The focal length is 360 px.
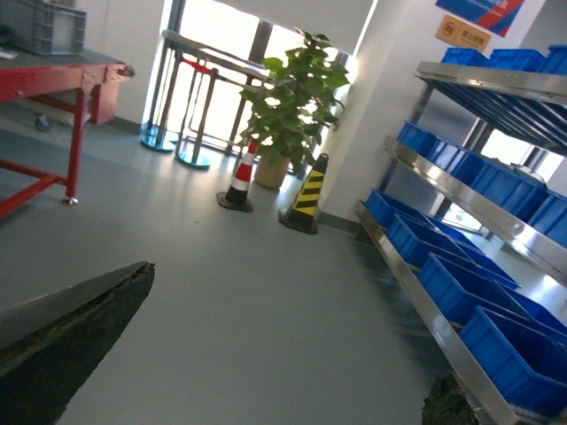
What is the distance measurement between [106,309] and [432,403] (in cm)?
8.6

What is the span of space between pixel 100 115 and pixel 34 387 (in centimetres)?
241.5

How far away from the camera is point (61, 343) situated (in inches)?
2.74

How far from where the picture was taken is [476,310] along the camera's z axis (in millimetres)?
1385

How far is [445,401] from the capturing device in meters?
0.082

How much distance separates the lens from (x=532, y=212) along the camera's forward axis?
1.408 meters

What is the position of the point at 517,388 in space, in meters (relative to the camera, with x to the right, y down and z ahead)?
(0.709, 0.528, 1.095)

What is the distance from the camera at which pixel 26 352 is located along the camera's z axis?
6.2 centimetres

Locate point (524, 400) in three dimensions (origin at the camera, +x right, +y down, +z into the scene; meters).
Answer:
(0.726, 0.563, 1.087)

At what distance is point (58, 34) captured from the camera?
66.67 inches

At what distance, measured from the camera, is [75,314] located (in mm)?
73

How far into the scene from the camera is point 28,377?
0.065m

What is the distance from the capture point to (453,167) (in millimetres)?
2315

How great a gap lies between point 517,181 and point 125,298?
191.3 centimetres

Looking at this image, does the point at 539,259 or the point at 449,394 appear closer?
the point at 449,394

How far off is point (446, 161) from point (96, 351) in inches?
102.51

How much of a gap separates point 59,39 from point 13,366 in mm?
2180

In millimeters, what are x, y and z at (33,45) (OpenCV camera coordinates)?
(-1167, -792, 1577)

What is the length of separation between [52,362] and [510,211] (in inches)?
69.23
